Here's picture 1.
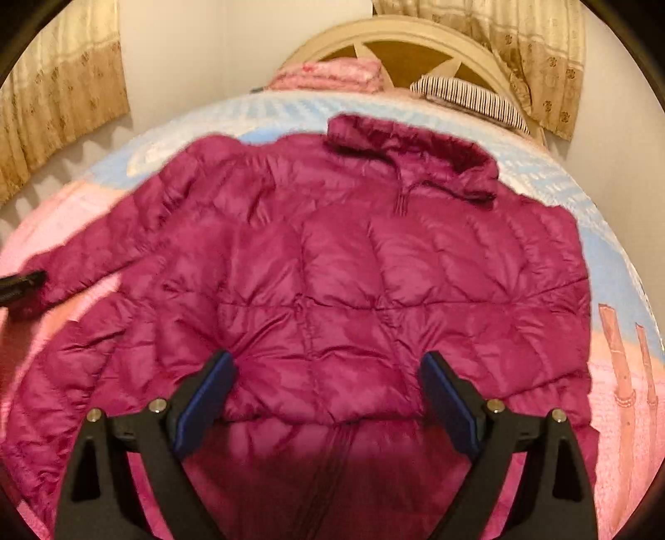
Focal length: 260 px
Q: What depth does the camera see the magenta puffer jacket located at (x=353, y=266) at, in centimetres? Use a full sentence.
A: In this image, the depth of the magenta puffer jacket located at (x=353, y=266) is roughly 15.9 cm.
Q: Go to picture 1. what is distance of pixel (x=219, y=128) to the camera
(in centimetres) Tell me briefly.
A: The distance from the camera to pixel (x=219, y=128) is 49.7 cm.
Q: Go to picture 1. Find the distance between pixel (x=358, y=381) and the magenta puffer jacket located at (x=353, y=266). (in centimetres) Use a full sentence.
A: The distance from pixel (x=358, y=381) to the magenta puffer jacket located at (x=353, y=266) is 7.4 cm.
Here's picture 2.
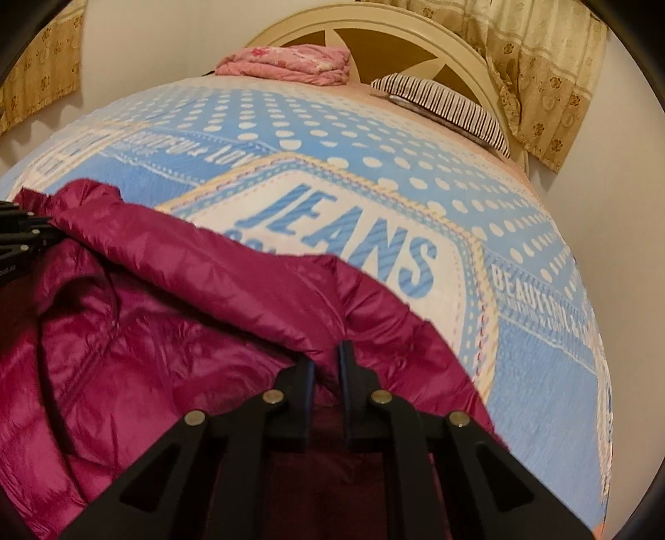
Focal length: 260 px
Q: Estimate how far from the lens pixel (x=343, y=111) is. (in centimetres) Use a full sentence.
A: In this image, the depth of pixel (x=343, y=111) is roughly 53.3 cm.
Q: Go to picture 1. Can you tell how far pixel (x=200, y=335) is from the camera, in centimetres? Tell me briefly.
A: Pixel (x=200, y=335) has a depth from the camera of 12.2 cm.
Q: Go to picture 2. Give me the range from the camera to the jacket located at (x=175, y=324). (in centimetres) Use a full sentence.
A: The estimated depth of the jacket located at (x=175, y=324) from the camera is 12.1 cm.
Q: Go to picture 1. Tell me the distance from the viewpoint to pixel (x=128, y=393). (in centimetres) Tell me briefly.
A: Along the camera's viewing axis, pixel (x=128, y=393) is 9.6 cm out.
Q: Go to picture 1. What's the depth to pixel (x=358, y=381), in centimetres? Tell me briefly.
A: Pixel (x=358, y=381) appears at a camera distance of 11.1 cm.
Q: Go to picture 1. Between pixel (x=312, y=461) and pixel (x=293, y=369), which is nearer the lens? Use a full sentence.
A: From the camera's viewpoint, the closer of pixel (x=293, y=369) and pixel (x=312, y=461) is pixel (x=312, y=461).
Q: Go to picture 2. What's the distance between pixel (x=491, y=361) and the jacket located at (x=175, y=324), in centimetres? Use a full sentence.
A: In the real scene, pixel (x=491, y=361) and the jacket located at (x=175, y=324) are separated by 23.2 cm, point to point.
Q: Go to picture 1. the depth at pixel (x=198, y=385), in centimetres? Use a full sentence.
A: Seen from the camera, pixel (x=198, y=385) lies at a depth of 8.0 cm.
